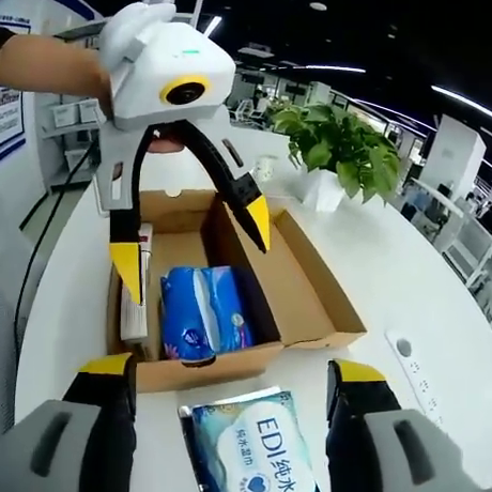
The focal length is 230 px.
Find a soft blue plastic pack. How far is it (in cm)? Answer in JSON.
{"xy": [204, 323], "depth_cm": 22.4}
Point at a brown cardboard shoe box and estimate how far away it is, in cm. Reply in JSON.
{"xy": [297, 305], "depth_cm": 32.2}
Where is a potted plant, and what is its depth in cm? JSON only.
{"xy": [331, 139], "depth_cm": 46.0}
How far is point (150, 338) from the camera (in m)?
0.253
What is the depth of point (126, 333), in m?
0.190
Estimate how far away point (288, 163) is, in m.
0.937
